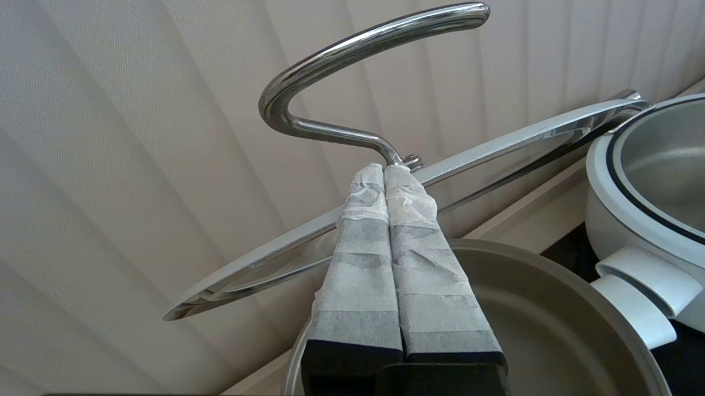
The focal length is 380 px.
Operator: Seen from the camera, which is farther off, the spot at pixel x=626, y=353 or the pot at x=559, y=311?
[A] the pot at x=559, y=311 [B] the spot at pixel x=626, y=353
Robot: A
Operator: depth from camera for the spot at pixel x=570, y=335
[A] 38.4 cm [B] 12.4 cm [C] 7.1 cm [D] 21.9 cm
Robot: A
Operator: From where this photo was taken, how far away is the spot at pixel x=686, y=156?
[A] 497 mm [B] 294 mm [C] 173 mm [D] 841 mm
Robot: A
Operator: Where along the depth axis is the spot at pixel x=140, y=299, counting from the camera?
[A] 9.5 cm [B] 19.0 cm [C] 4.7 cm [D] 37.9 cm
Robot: D
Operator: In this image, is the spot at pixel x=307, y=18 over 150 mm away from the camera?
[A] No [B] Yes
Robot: B
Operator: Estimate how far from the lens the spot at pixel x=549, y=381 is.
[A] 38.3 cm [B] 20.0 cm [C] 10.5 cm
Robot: A
